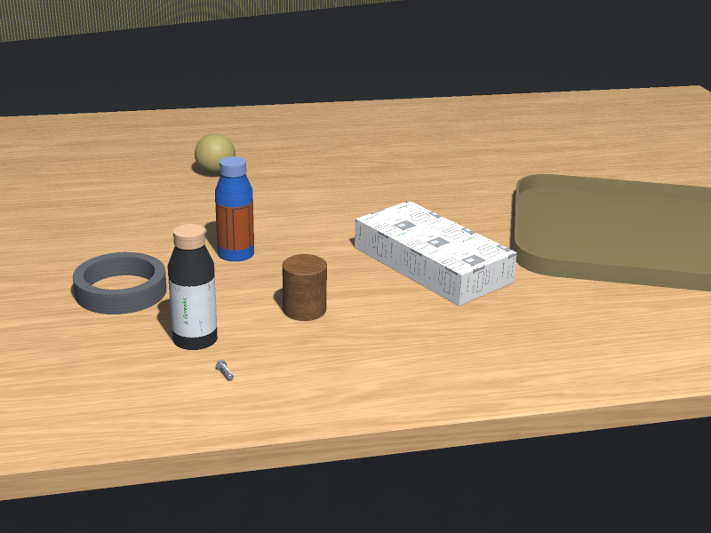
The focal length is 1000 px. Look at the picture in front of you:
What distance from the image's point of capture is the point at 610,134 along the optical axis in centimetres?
158.3

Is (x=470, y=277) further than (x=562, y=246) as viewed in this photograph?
No

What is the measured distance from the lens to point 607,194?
4.463ft

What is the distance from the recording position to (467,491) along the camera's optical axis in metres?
1.79

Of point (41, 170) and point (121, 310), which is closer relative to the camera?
point (121, 310)

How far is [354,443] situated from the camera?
887mm

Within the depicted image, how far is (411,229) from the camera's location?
3.814 feet

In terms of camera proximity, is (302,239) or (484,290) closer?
(484,290)

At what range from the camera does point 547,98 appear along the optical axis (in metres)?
1.74

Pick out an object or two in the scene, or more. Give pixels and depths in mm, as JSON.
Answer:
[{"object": "bottle", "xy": [234, 211], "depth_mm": 1135}, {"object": "box", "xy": [435, 251], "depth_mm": 1113}]

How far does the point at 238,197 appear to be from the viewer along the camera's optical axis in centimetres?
112.9

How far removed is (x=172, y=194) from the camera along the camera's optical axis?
133.1 cm

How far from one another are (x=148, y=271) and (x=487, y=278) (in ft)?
1.24

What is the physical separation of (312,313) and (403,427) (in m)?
0.20

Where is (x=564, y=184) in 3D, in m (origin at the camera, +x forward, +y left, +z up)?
(1.372, -0.288, 0.113)

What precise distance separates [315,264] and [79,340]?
25.2 centimetres

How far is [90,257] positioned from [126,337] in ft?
0.62

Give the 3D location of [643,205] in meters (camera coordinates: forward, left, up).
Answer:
(1.331, -0.384, 0.081)
